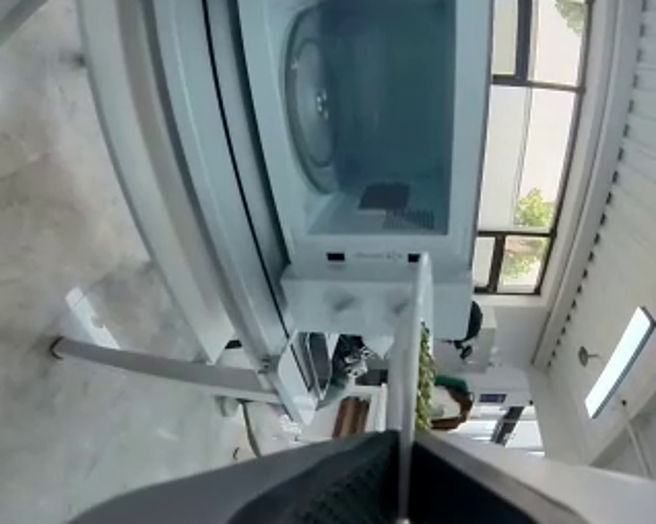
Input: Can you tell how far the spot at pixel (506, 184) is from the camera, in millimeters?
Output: 2742 mm
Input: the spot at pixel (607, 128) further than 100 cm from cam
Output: Yes
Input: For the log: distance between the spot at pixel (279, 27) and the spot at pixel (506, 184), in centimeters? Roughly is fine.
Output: 311 cm
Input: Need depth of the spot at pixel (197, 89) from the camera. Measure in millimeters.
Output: 257 mm
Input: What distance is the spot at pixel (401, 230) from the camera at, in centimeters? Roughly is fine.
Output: 34 cm
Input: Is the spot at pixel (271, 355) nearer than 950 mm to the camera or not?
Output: Yes
